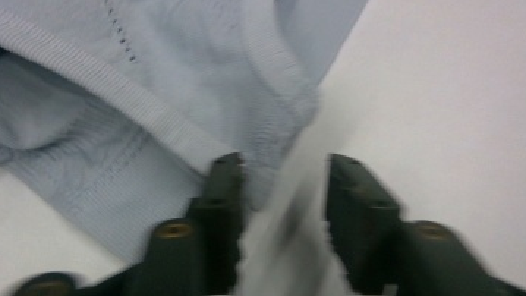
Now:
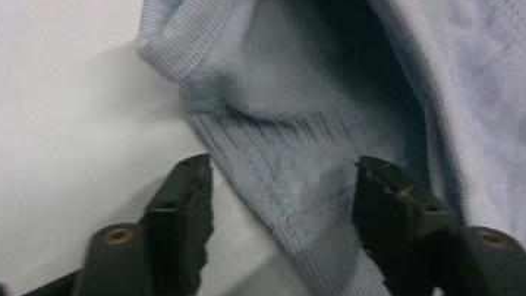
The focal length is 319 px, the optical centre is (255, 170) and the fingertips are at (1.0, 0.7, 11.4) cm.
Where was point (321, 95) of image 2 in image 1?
[73, 107]
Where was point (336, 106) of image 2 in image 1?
[87, 108]
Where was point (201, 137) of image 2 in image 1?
[22, 177]
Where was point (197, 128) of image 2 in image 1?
[16, 173]
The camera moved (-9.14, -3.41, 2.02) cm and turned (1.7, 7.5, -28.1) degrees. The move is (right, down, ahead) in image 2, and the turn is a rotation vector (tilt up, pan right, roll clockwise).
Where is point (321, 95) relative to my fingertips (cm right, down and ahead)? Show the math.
Same point in image 1: (73, 107)
Lens distortion: small
With the camera's turn undone = (73, 107) rotated by (-1.7, -7.5, 28.1) degrees = (71, 18)
Shift in x = 71 − 321 = -250 px
Pixels from centre = 71 − 255 = -184 px
Depth = (focal length × move right − pixels from centre × move ahead) ÷ shift = (319 × (-9.14) − (-184) × 2.02) ÷ (-250) = (-2915.66 − (-371.68)) ÷ (-250) = -2543.98 ÷ (-250) = 10.2 cm
Right of the camera = (x − centre x) × depth ÷ focal length = (321 − 255) × 10.2 ÷ 319 = 2.1 cm
Down from the camera = (y − centre y) × depth ÷ focal length = (95 − 170) × 10.2 ÷ 319 = -2.4 cm
Offset = (right, down, depth) − fingertips = (2.1, -2.4, 10.2) − (1.0, 0.7, 11.4) = (1.1, -3.1, -1.2) cm
Between the fingers? no
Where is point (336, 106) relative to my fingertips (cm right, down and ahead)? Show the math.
Same point in image 1: (87, 108)
Lens distortion: small
With the camera's turn undone = (87, 108) rotated by (-1.7, -7.5, 28.1) degrees = (85, 27)
Shift in x = 85 − 336 = -251 px
Pixels from centre = 85 − 255 = -170 px
Depth = (focal length × move right − pixels from centre × move ahead) ÷ shift = (319 × (-9.14) − (-170) × 2.02) ÷ (-251) = (-2915.66 − (-343.4)) ÷ (-251) = -2572.26 ÷ (-251) = 10.2 cm
Right of the camera = (x − centre x) × depth ÷ focal length = (336 − 255) × 10.2 ÷ 319 = 2.6 cm
Down from the camera = (y − centre y) × depth ÷ focal length = (106 − 170) × 10.2 ÷ 319 = -2.0 cm
Offset = (right, down, depth) − fingertips = (2.6, -2.0, 10.2) − (1.0, 0.7, 11.4) = (1.6, -2.7, -1.2) cm
Between the fingers? no
